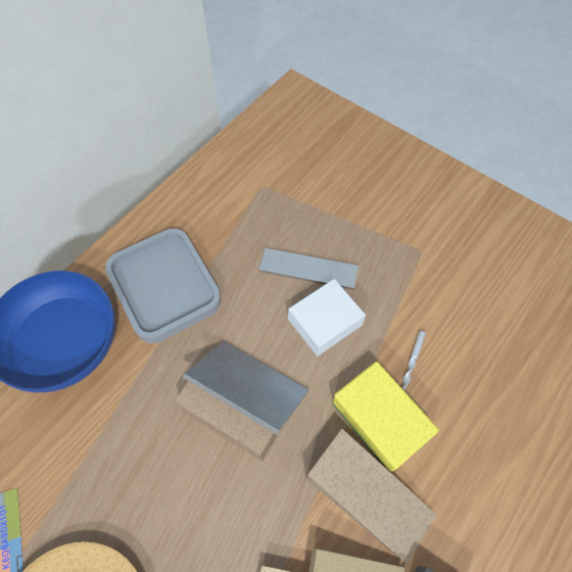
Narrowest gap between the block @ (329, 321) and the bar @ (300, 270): 0.6 cm
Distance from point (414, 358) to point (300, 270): 18.2 cm
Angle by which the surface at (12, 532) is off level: 0 degrees
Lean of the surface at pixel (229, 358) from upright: 52 degrees
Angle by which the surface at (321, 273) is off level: 0 degrees
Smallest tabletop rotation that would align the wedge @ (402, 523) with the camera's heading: 51 degrees
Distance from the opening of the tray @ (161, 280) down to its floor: 1.2 cm
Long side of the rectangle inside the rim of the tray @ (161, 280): 12.1 cm
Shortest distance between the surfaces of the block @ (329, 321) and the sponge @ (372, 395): 5.2 cm
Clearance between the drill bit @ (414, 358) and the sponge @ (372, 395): 0.8 cm
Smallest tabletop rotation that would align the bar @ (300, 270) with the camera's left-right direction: 12 degrees
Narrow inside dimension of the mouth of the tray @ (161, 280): 10.0 cm
